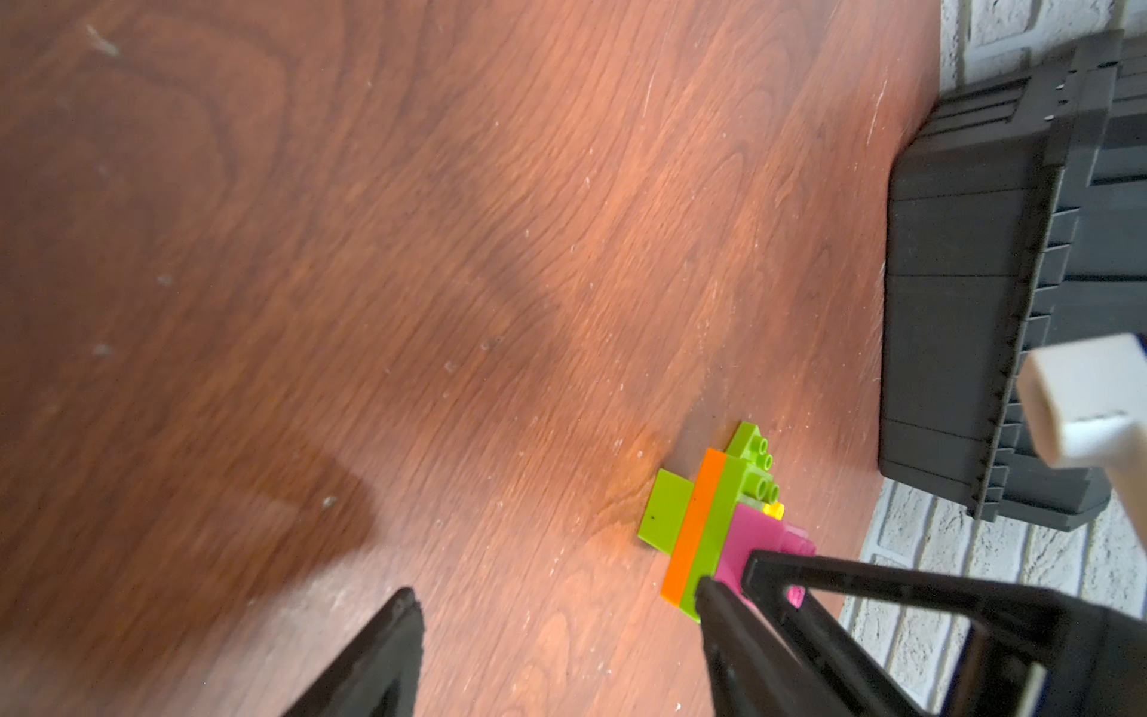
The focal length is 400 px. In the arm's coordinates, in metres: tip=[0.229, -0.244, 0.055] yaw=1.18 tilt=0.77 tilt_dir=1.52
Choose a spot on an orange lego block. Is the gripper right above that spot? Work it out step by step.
Orange lego block: pixel (711, 471)
Where the gripper would land: (471, 516)
Offset right in the picture ≈ 0.103 m
Offset up in the picture ≈ -0.011 m, after correcting for the viewing angle (in raw pixels, the point is above the landing spot)
Picture right, in the arm's axes = (cos(yaw), sin(yaw)) = (cos(1.18), sin(1.18)) = (0.381, 0.925)
Picture up, in the arm's axes = (-sin(yaw), cos(yaw)) = (-0.925, 0.381)
Move = offset right × picture right + offset up × picture up = 0.103 × (0.381, 0.925) + (-0.011) × (-0.925, 0.381) = (0.049, 0.091) m
New position = tip + move = (0.229, -0.244) + (0.049, 0.091) = (0.278, -0.153) m
Length of the move = √(0.049² + 0.091²) = 0.103 m
Lined up (within 0.02 m)? 0.103 ≥ 0.02, so no
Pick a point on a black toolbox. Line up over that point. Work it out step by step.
Black toolbox: pixel (1017, 192)
Where the gripper would land: (471, 516)
Offset right in the picture ≈ 0.401 m
Offset up in the picture ≈ 0.121 m
Picture right, in the arm's axes = (cos(yaw), sin(yaw)) = (cos(1.18), sin(1.18)) = (0.381, 0.925)
Picture up, in the arm's axes = (-sin(yaw), cos(yaw)) = (-0.925, 0.381)
Move = offset right × picture right + offset up × picture up = 0.401 × (0.381, 0.925) + 0.121 × (-0.925, 0.381) = (0.041, 0.417) m
New position = tip + move = (0.229, -0.244) + (0.041, 0.417) = (0.270, 0.173) m
Length of the move = √(0.041² + 0.417²) = 0.419 m
Already lined up (within 0.02 m)? 0.419 ≥ 0.02, so no
